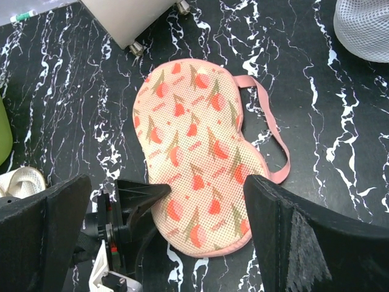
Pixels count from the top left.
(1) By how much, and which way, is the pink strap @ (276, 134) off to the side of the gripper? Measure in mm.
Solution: Just about 158 millimetres to the right.
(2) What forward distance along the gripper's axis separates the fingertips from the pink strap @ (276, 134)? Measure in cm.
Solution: About 18.9 centimetres, forward only.
